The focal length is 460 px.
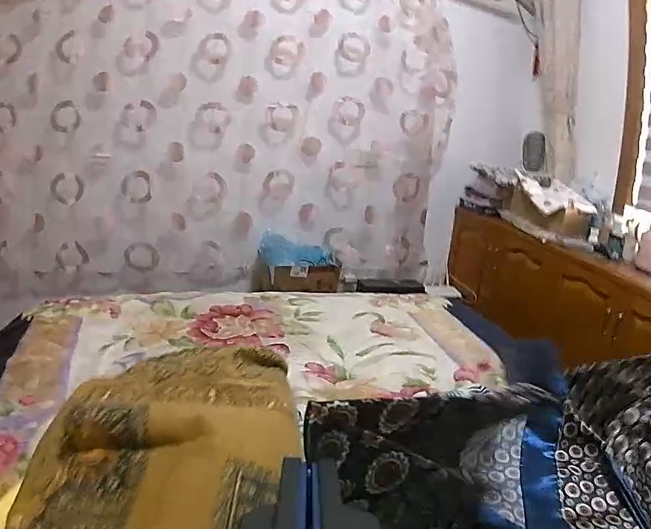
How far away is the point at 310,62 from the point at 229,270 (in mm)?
1051

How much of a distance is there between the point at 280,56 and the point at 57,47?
100.3cm

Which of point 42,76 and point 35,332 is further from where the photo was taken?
point 42,76

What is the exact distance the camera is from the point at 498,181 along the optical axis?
6.808 feet

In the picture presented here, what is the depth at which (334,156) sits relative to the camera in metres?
2.132

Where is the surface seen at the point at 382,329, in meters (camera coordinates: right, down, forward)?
(0.168, 0.188, 1.314)

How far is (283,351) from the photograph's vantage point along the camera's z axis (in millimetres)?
1125

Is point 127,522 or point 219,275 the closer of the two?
point 127,522

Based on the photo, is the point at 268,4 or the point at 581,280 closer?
the point at 581,280

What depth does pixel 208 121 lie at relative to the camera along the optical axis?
75.53 inches

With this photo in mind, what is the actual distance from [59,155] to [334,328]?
4.731 feet

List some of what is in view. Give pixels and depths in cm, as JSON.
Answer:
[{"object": "folded mustard scarf", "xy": [165, 446], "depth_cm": 25.8}, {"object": "dark scarf", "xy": [648, 500], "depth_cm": 29.1}]

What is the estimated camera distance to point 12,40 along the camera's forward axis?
1502 millimetres

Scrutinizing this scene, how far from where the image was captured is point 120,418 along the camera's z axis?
0.264 m

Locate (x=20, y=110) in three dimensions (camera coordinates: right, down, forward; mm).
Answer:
(-1312, -752, 1608)

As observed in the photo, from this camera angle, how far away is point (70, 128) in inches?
67.56

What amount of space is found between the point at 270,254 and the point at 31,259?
1131 millimetres

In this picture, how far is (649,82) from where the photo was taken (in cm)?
161.7
